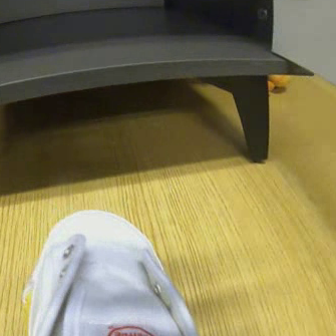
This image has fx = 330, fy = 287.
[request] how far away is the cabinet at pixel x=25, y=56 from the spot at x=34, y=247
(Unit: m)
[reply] 0.169 meters
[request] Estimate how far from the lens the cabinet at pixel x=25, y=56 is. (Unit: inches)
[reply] 8.9 inches
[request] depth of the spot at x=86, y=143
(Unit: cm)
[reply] 32.6 centimeters
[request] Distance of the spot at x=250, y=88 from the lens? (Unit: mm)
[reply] 294 millimeters
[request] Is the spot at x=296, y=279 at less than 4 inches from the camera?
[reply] no
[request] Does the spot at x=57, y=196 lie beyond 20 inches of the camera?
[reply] no
